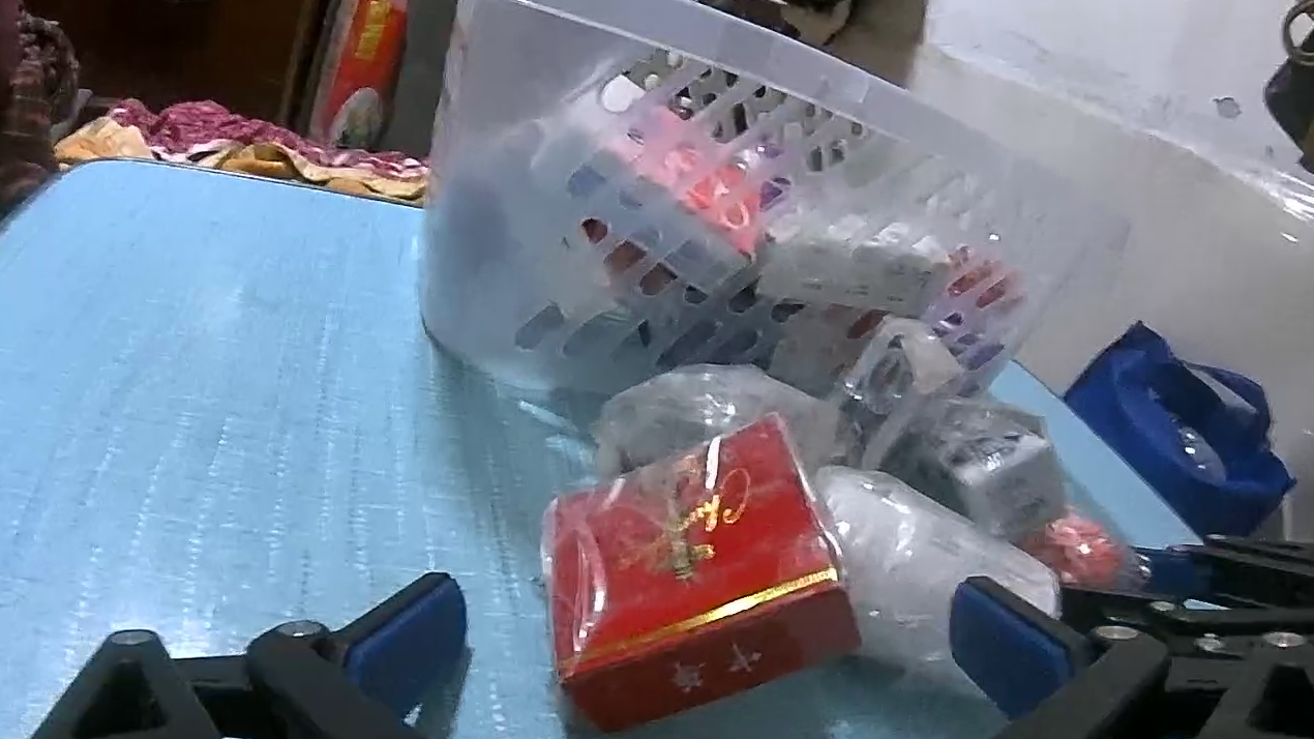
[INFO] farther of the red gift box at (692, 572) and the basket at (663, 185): the basket
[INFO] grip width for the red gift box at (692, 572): 5 centimetres
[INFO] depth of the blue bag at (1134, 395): 71 centimetres
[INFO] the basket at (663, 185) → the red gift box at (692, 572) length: 12 centimetres
